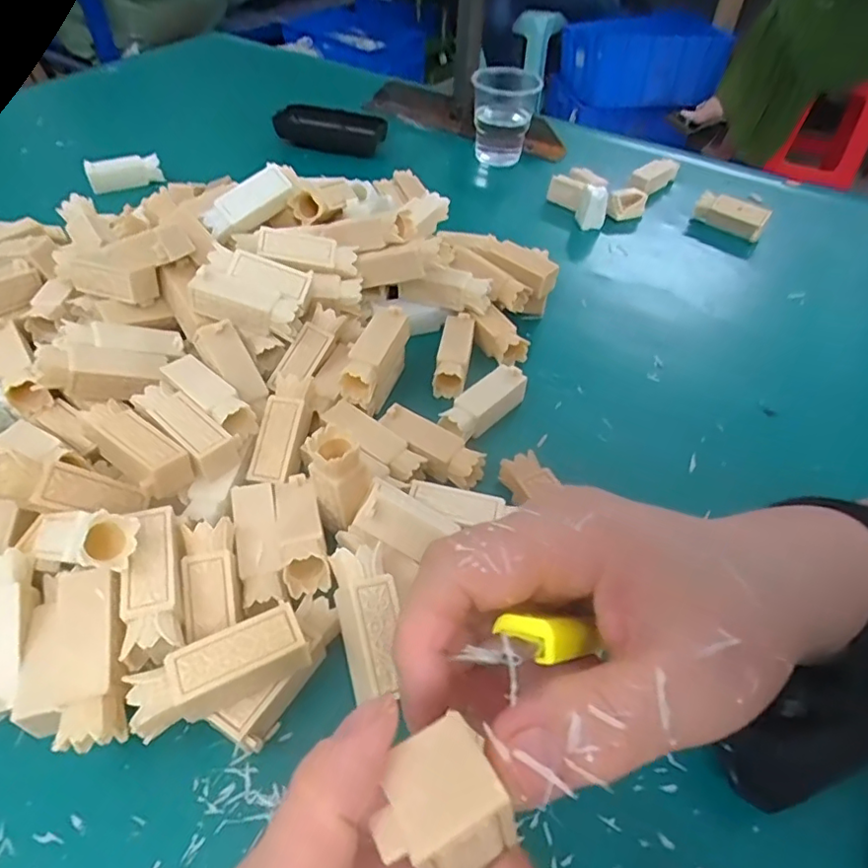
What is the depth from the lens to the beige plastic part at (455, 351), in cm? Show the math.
Edge pixels: (461, 313), (446, 399)
True size parallel to the image plane ≈ 5.6 cm
Size in the image = √((461 − 446)² + (399 − 313)²) = 87 px
Focal length ≈ 570 px
Depth = focal length × true size / size in the image = 570 × 5.6 / 87 = 36.7 cm
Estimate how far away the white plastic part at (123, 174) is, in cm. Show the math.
Edge pixels: (86, 177), (160, 166)
True size parallel to the image plane ≈ 6.6 cm
Size in the image = √((160 − 86)² + (177 − 166)²) = 75 px
Depth = focal length × true size / size in the image = 570 × 6.6 / 75 = 50.2 cm
